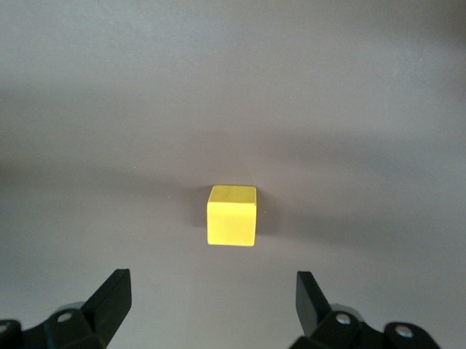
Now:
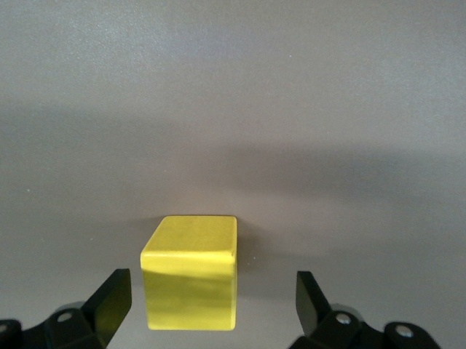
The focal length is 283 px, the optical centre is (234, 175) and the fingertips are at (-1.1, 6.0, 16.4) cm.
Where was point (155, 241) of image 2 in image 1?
[213, 197]
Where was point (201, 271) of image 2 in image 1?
[238, 213]
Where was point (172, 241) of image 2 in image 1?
[222, 197]
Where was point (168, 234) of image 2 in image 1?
[219, 194]
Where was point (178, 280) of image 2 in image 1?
[225, 217]
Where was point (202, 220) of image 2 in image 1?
[236, 188]
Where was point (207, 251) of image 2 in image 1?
[241, 203]
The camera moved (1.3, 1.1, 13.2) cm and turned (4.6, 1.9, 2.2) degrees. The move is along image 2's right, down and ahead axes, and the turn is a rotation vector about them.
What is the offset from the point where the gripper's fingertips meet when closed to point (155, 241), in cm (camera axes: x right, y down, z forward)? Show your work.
Match in image 1: (213, 197)
Lens distortion: small
With the camera's turn undone = (213, 197) rotated by (-4.6, -1.9, -2.2) degrees = (205, 221)
Disparity in x = 205 − 155 = 50 px
Pixels from centre = 205 − 234 = -29 px
Depth = (focal length × move right − pixels from centre × move ahead) / disparity = (283 × 1.3 − (-29) × 13.2) / 50 = (367.9 − (-382.8)) / 50 = 750.7 / 50 = 15.0 cm
Right of the camera = (x − centre x) × depth / focal length = (155 − 234) × 15.0 / 283 = -4.2 cm
Down from the camera = (y − centre y) × depth / focal length = (241 − 175) × 15.0 / 283 = 3.5 cm
From the fingertips = (right, down, depth) − fingertips = (-4.2, 3.5, 15.0) − (-1.1, 6.0, 16.4) = (-3.1, -2.5, -1.4) cm
Between the fingers? no
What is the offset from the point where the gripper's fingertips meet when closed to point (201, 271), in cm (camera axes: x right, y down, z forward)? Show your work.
Match in image 1: (238, 213)
Lens distortion: small
With the camera's turn undone = (238, 213) rotated by (-4.6, -1.9, -2.2) degrees = (231, 236)
Disparity in y = 236 − 271 = -35 px
Pixels from centre = 236 − 175 = 61 px
Depth = (focal length × move down − pixels from centre × move ahead) / disparity = (283 × 1.1 − 61 × 13.2) / (-35) = (311.3 − 805.2) / (-35) = -493.9 / (-35) = 14.1 cm
Right of the camera = (x − centre x) × depth / focal length = (201 − 234) × 14.1 / 283 = -1.6 cm
Down from the camera = (y − centre y) × depth / focal length = (271 − 175) × 14.1 / 283 = 4.8 cm
From the fingertips = (right, down, depth) − fingertips = (-1.6, 4.8, 14.1) − (-1.1, 6.0, 16.4) = (-0.5, -1.2, -2.3) cm
Between the fingers? maybe
